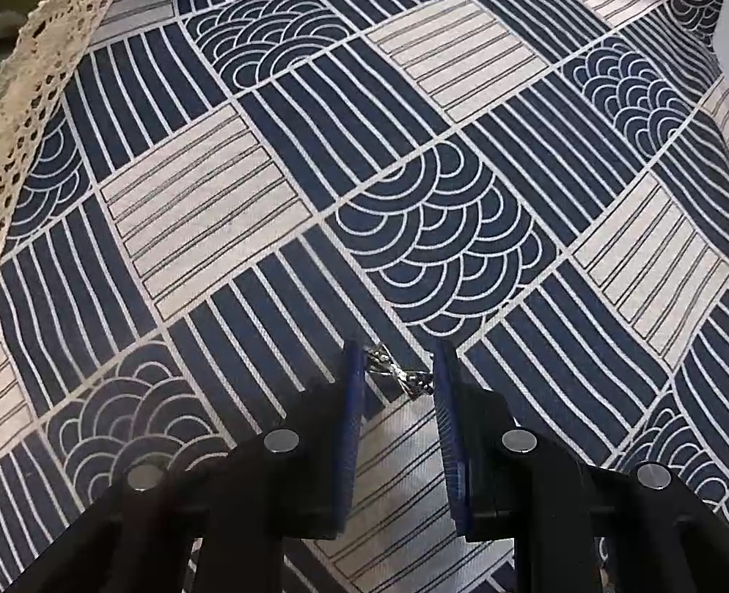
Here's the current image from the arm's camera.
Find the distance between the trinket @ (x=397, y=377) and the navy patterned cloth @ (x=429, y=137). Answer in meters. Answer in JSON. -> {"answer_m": 0.103}
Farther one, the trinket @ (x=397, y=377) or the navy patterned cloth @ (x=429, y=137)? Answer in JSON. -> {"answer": "navy patterned cloth"}
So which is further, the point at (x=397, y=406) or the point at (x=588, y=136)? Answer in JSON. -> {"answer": "point at (x=588, y=136)"}
